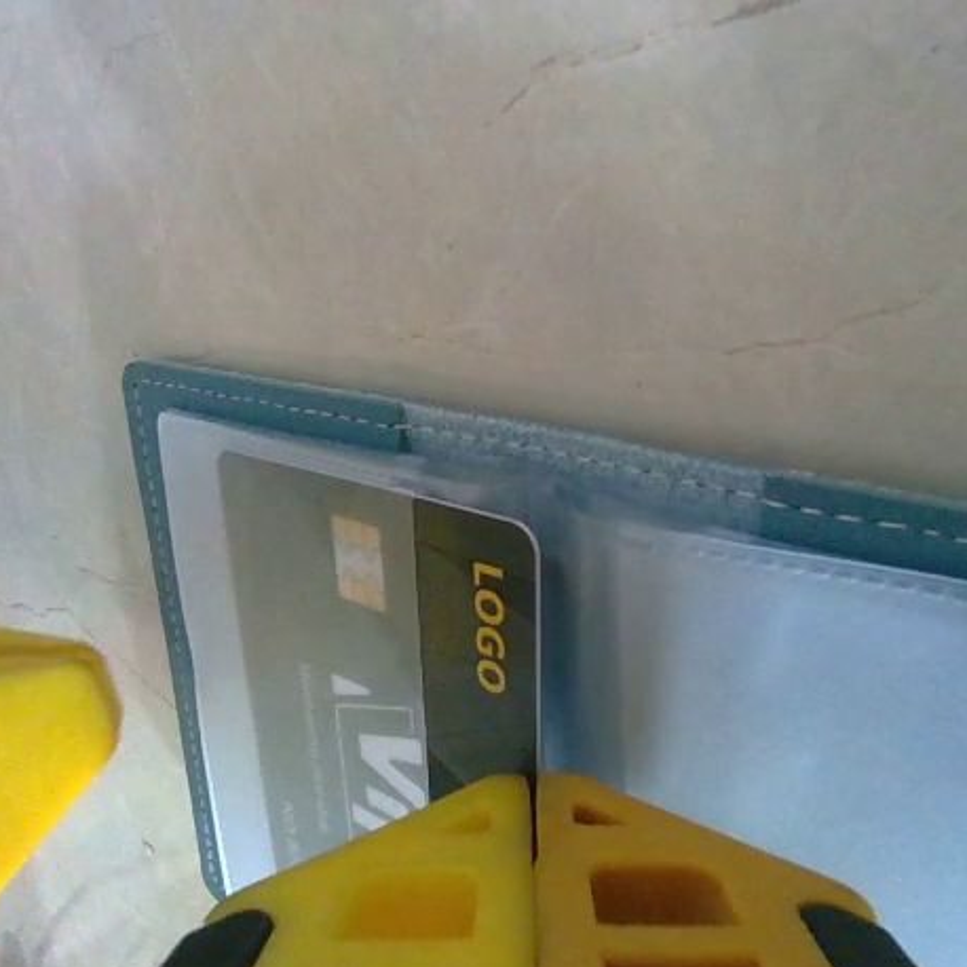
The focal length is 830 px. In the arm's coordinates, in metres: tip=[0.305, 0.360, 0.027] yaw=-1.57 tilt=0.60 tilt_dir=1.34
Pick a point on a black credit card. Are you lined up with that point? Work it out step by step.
Black credit card: pixel (457, 615)
Spot straight below the gripper: (571, 783)
Gap right in the image ≈ -0.013 m
Gap up in the image ≈ 0.021 m
Image right, in the arm's axes = (cos(yaw), sin(yaw)) = (cos(-1.57), sin(-1.57)) = (0.001, -1.000)
Image up, in the arm's axes = (-sin(yaw), cos(yaw)) = (1.000, 0.001)
Move = gap right × image right + gap up × image up = -0.013 × (0.001, -1.000) + 0.021 × (1.000, 0.001) = (0.021, 0.013) m
Goal = tip + move = (0.305, 0.360) + (0.021, 0.013) = (0.326, 0.373) m
Length of the move = √(0.021² + 0.013²) = 0.025 m
Lined up (within 0.02 m)? 0.025 ≥ 0.02, so no
